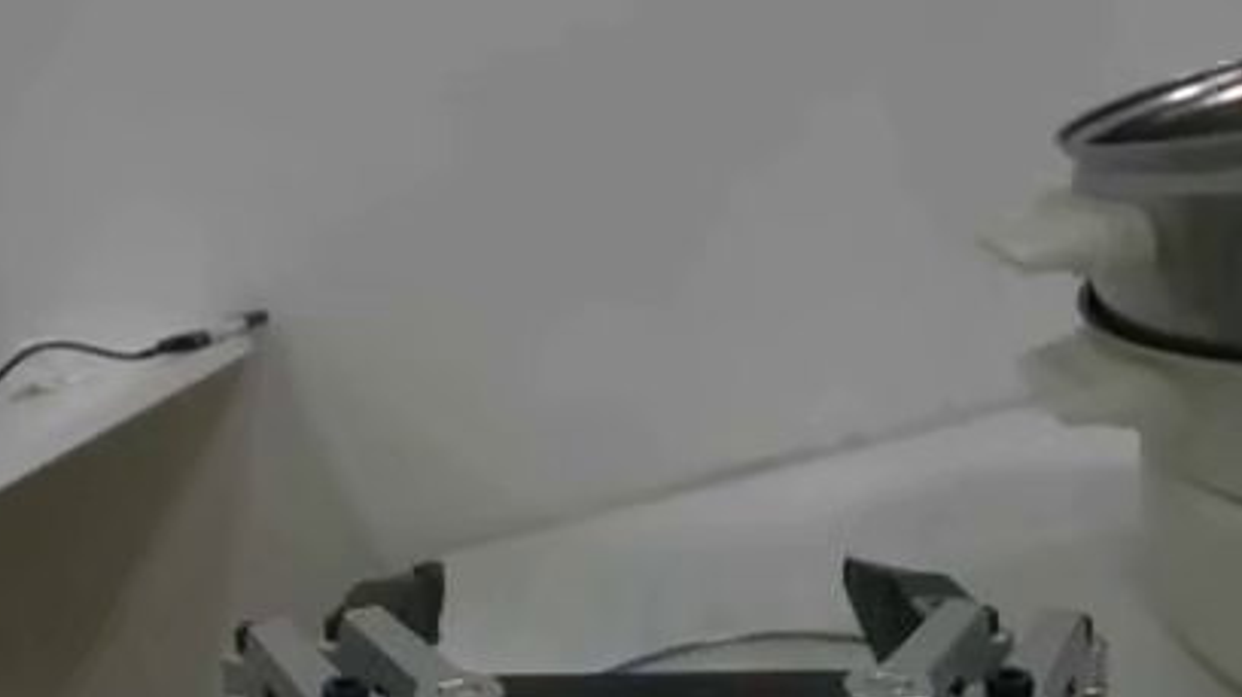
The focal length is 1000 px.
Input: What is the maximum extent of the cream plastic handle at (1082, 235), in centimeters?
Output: Around 5.5 cm, longest side.
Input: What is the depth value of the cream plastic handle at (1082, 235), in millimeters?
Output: Close to 347 mm.
